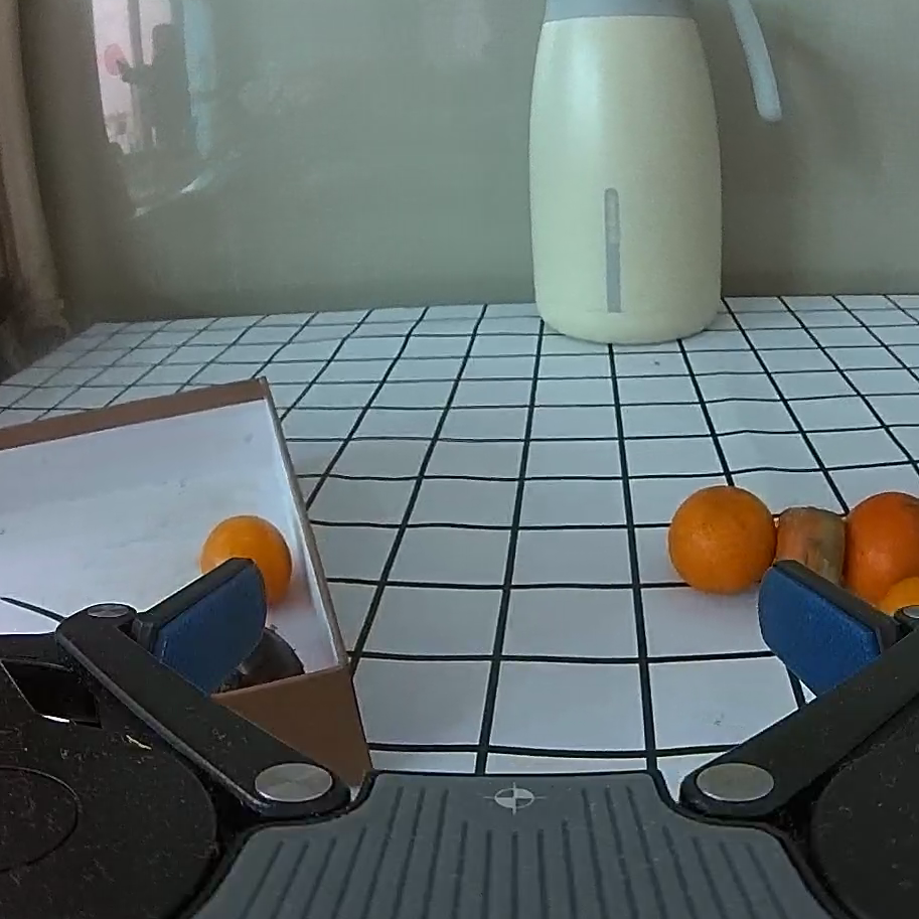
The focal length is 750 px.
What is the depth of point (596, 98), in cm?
44.4
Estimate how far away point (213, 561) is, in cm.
24.3
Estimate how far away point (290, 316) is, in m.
0.60
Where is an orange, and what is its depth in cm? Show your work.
Pixel: (719, 535)
Edges: (667, 539), (775, 539)
Size in the image = 775 − 667 = 108 px
True size ≈ 3.8 cm
Depth = focal length × true size / size in the image = 750 × 3.8 / 108 = 26.4 cm
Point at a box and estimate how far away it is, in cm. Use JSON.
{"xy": [64, 513], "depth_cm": 31.3}
